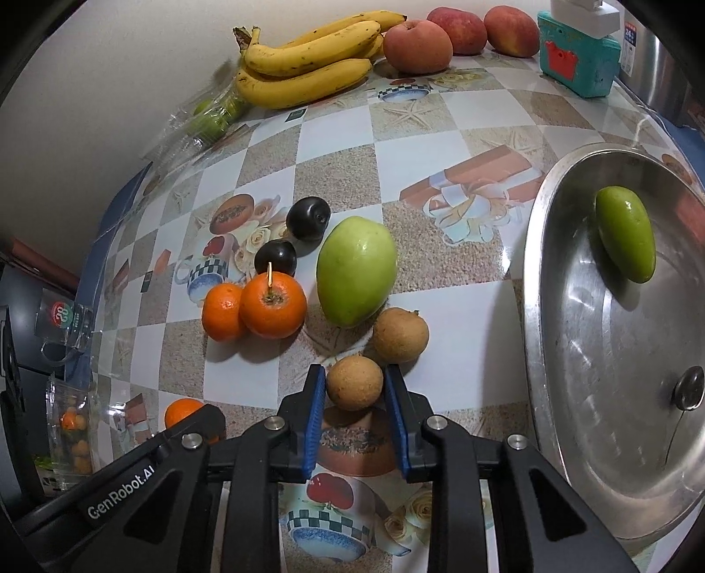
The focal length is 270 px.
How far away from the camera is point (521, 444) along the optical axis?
2.39 inches

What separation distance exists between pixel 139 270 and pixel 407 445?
335mm

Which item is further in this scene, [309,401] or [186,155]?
[186,155]

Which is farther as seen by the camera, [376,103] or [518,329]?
[376,103]

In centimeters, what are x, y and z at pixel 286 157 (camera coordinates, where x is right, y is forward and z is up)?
(-5.7, 20.6, 12.7)

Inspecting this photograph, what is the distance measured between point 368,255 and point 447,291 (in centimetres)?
4.7

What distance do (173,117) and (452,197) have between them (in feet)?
1.57

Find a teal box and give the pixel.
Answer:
(577, 60)

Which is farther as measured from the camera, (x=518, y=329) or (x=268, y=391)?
(x=268, y=391)

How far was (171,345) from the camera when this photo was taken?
0.621 ft

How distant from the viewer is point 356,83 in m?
0.22

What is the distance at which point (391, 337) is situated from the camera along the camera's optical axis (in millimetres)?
113

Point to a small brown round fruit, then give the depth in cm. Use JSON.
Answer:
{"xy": [354, 382], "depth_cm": 11.1}

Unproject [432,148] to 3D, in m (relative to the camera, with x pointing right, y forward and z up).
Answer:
(0.056, 0.160, 0.108)

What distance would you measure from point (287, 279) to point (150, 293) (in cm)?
19.6

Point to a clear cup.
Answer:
(71, 432)

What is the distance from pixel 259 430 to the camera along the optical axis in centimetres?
7.2

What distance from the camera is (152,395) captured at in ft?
0.60

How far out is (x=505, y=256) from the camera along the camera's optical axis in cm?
12.5

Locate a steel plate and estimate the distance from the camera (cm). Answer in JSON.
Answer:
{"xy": [573, 396], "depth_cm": 9.1}

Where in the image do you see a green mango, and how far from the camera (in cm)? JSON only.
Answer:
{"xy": [356, 271], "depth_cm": 11.4}

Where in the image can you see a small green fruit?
[625, 240]

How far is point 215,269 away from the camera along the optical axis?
0.19 m
